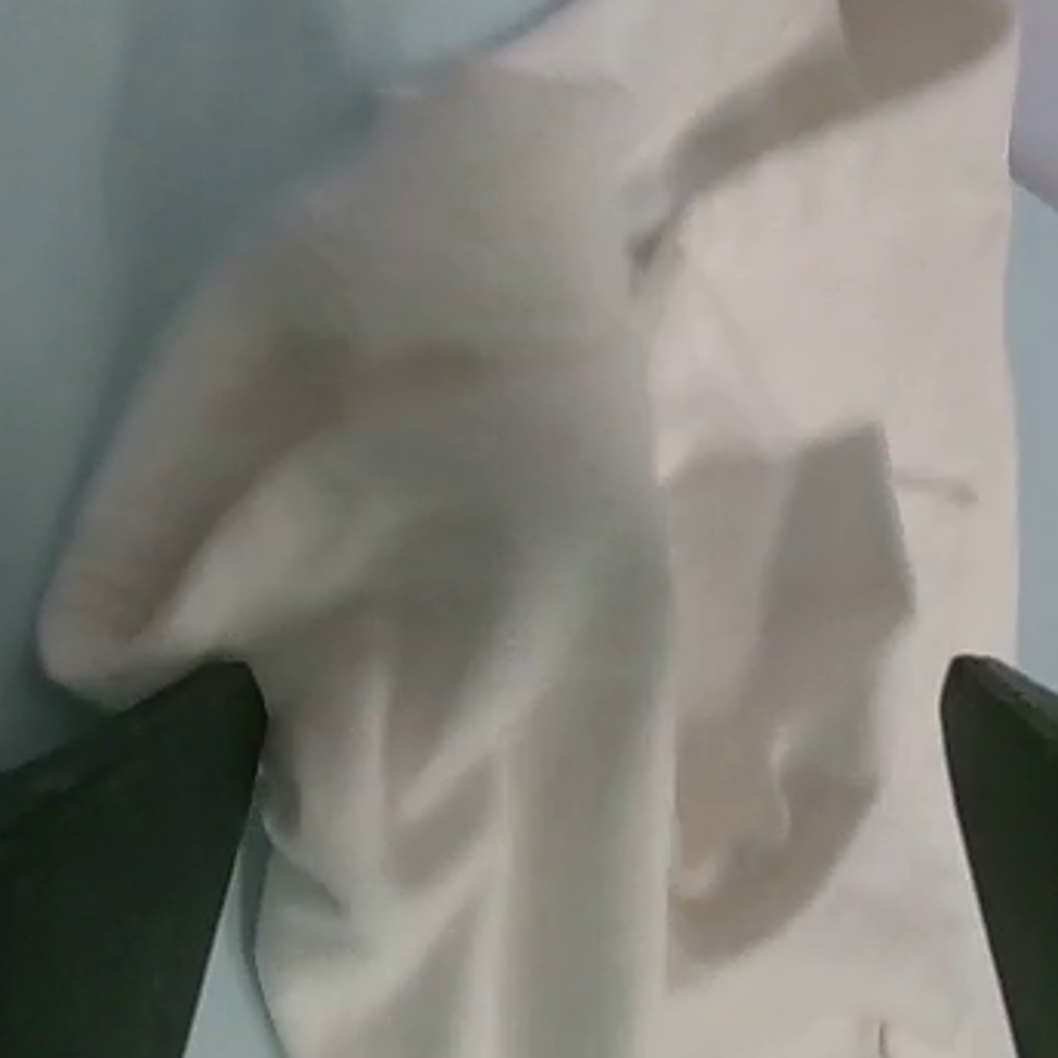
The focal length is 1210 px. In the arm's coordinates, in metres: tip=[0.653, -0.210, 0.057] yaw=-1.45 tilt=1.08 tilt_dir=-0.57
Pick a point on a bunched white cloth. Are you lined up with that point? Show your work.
Bunched white cloth: pixel (628, 570)
Where the gripper would land if lowered vertically: (556, 680)
Error right in the image ≈ 0.010 m
Error up in the image ≈ 0.013 m
Image right, in the arm's axes = (cos(yaw), sin(yaw)) = (cos(-1.45), sin(-1.45)) = (0.121, -0.993)
Image up, in the arm's axes = (-sin(yaw), cos(yaw)) = (0.993, 0.121)
Move = error right · image right + error up · image up = 0.010 · (0.121, -0.993) + 0.013 · (0.993, 0.121) = (0.014, -0.008) m
Target = tip + move = (0.653, -0.210) + (0.014, -0.008) = (0.667, -0.218) m
Length of the move = √(0.014² + (-0.008)²) = 0.016 m
Lined up (within 0.02 m)? 0.016 < 0.02, so yes
